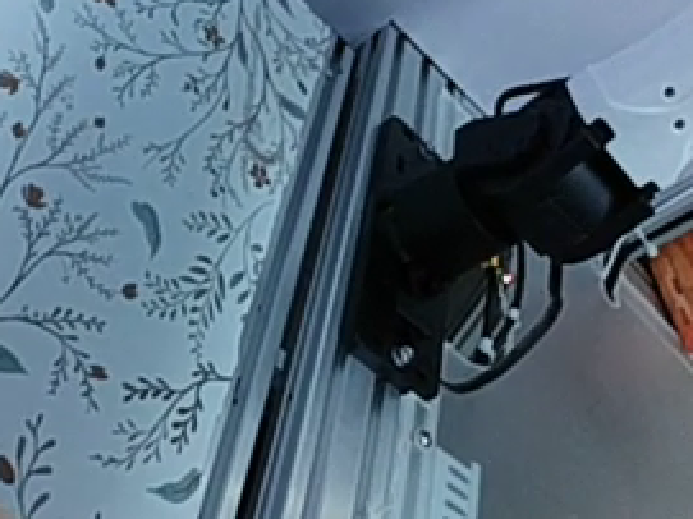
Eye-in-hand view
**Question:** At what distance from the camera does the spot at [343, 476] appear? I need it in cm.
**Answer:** The depth is 40.8 centimeters.

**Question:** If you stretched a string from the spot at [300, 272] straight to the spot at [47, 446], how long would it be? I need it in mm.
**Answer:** Approximately 183 millimeters.

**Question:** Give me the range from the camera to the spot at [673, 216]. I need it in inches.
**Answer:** About 28.6 inches.

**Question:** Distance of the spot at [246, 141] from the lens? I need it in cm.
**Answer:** That's 46.7 centimeters.

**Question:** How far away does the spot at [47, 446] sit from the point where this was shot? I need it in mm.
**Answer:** The depth is 302 millimeters.

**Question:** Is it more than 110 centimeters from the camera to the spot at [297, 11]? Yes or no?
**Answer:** No.

